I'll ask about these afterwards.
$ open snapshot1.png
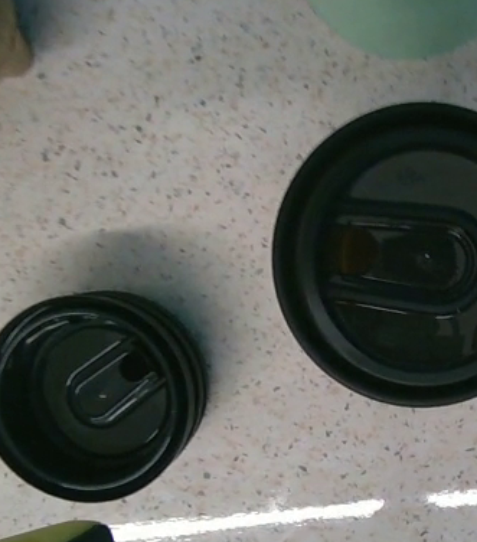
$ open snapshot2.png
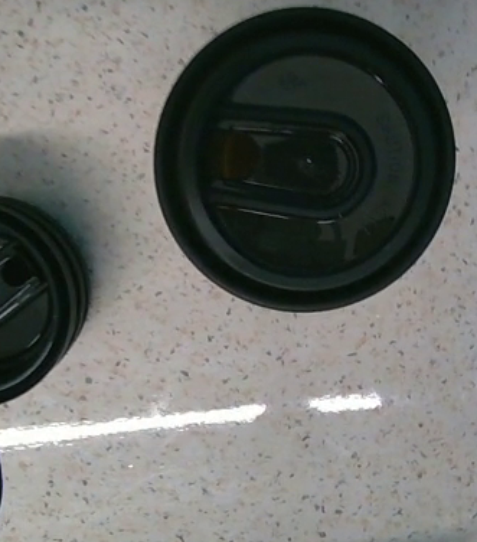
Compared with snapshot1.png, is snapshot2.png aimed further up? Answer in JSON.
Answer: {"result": "no"}
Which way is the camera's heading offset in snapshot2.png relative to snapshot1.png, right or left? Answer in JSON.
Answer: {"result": "right"}
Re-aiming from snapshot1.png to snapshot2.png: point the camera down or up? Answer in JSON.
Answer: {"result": "down"}
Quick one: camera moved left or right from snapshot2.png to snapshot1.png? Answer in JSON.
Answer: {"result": "left"}
